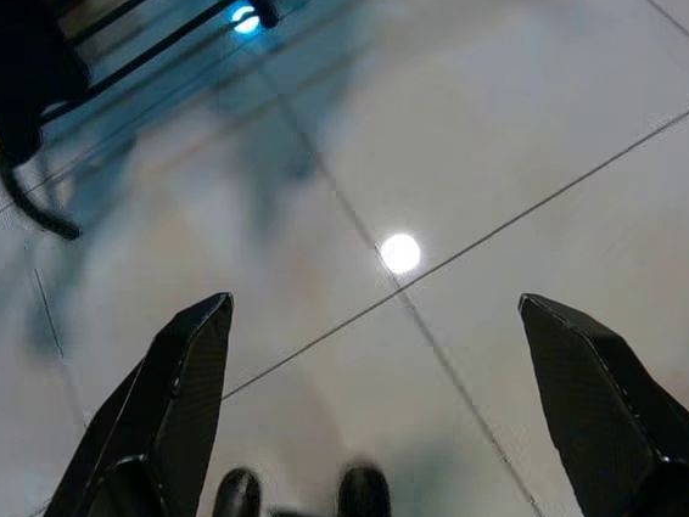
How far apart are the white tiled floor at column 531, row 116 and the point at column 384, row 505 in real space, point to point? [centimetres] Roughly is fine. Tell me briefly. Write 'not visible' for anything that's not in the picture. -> Around 64 cm.
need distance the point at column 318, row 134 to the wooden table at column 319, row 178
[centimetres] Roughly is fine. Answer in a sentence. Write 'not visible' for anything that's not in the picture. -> not visible
